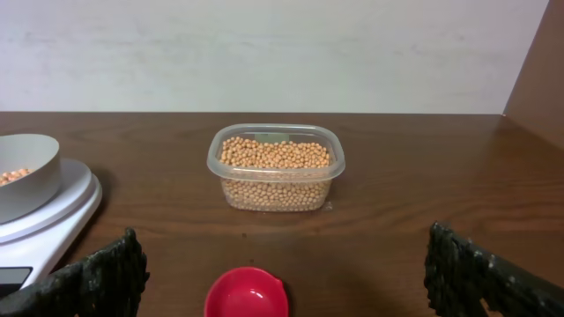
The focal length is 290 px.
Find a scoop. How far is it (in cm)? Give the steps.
Location: (245, 294)
Opposite edges: (209, 291), (284, 291)
Size in pixels = 284 - 209 = 75 px
True size ≈ 5.9 cm
Depth = focal length × true size / size in pixels = 290 × 5.9 / 75 = 22.8 cm
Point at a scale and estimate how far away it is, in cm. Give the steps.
Location: (38, 236)
Opposite edges: (25, 215), (65, 252)
Size in pixels = √((65 - 25)² + (252 - 215)²) = 54 px
True size ≈ 5.4 cm
Depth = focal length × true size / size in pixels = 290 × 5.4 / 54 = 29.0 cm
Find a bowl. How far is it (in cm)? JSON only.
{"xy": [28, 150], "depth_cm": 32.7}
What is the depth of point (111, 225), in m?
0.328
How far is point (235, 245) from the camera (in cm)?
30.7
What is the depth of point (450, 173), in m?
0.437
